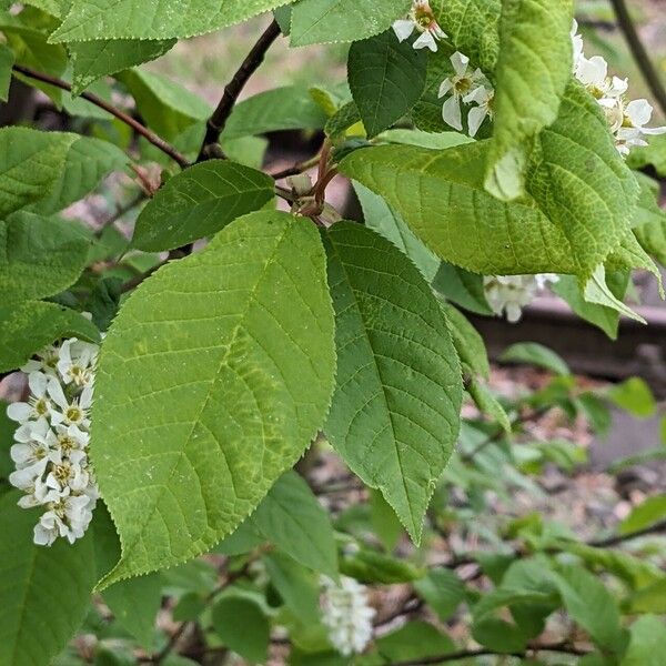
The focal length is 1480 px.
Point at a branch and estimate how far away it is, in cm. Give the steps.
Location: (109, 109)
Edges: (16, 64), (189, 162)
Size in pixels = sqrt((189 - 16)^2 + (162 - 64)^2) = 199 px
True size ≈ 6.3 cm
Depth = focal length * true size / size in pixels = 1480 * 6.3 / 199 = 46.9 cm
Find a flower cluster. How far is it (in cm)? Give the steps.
Location: (56, 440)
Edges: (49, 544), (67, 340)
Size in pixels = sqrt((67 - 49)^2 + (544 - 340)^2) = 205 px
True size ≈ 5.9 cm
Depth = focal length * true size / size in pixels = 1480 * 5.9 / 205 = 42.6 cm
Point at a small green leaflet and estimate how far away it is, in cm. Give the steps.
Location: (211, 389)
Edges: (104, 585), (291, 215)
Size in pixels = sqrt((291 - 104)^2 + (585 - 215)^2) = 415 px
True size ≈ 10.0 cm
Depth = focal length * true size / size in pixels = 1480 * 10.0 / 415 = 35.7 cm
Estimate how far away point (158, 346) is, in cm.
35.9
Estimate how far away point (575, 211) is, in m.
0.337
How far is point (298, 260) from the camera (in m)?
0.370
